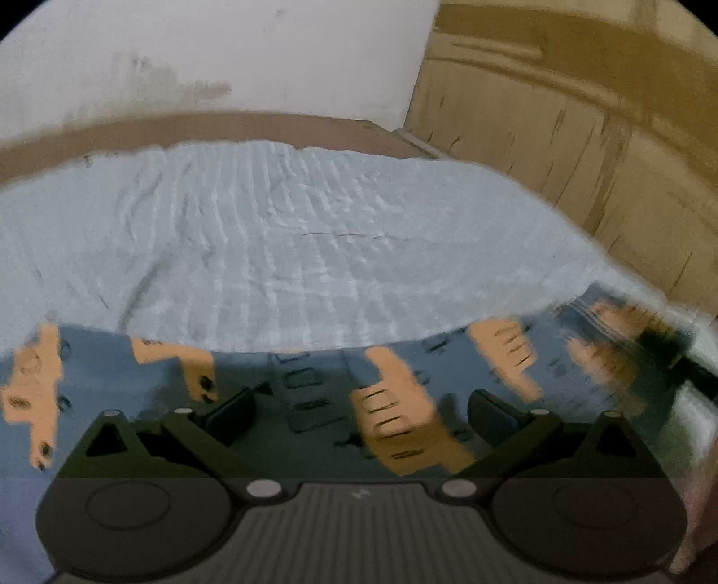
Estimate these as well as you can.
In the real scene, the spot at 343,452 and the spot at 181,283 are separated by 156 mm, point to point.
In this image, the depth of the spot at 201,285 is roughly 207 mm.
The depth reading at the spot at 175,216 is 264 mm.
